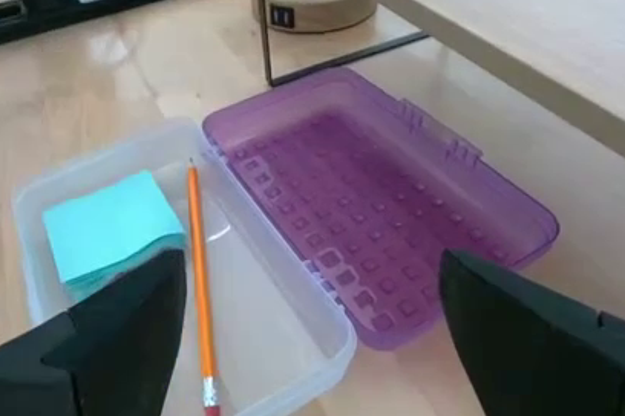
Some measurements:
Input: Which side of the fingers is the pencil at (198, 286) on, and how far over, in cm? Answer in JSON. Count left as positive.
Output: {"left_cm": 4.9}
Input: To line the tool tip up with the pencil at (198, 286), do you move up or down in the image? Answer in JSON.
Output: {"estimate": "down"}
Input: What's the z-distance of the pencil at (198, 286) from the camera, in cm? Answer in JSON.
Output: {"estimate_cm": 28.6}
